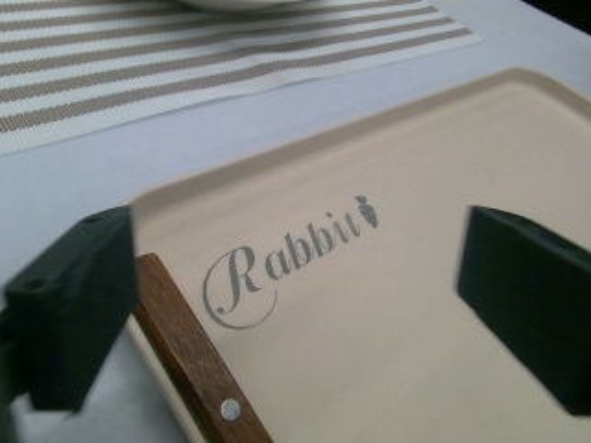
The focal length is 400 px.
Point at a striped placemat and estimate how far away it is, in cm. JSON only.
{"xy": [143, 74], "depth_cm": 23.8}
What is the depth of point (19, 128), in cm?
19.0
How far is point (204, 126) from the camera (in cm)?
21.9
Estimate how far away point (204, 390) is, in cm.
11.9
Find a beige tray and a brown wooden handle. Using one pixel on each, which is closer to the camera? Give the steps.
Beige tray: at (436, 185), depth ≈ 22.4 cm
Brown wooden handle: at (189, 355), depth ≈ 12.5 cm
Depths: 12.5 < 22.4
Closer to the camera: brown wooden handle
